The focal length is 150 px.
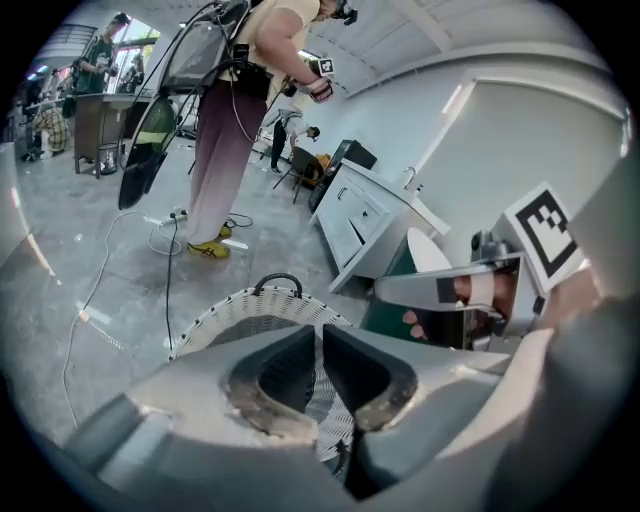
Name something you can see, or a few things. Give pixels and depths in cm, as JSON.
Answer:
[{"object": "basket", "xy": [241, 306], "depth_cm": 32.4}]

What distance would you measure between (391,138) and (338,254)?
170.5cm

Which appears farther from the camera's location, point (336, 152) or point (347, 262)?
point (336, 152)

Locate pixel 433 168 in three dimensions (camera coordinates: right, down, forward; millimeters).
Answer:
(1075, -785, 1105)

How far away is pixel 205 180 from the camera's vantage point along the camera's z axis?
1.494 feet

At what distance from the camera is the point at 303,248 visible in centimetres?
125.8

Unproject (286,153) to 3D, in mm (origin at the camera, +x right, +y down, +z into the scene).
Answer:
(-952, -2919, 3950)

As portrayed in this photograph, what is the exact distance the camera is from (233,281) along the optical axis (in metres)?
0.725

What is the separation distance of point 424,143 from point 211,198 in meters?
1.809

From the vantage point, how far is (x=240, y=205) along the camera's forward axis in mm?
1274

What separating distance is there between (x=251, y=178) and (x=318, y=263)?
1.632m

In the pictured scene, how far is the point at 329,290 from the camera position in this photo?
1035mm

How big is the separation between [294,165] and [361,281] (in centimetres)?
159.3

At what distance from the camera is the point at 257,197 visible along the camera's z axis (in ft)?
5.084

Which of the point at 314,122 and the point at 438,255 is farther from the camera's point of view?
the point at 314,122

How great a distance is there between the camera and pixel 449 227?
0.853 m

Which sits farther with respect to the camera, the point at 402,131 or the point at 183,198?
the point at 402,131

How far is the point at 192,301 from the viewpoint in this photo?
539 mm
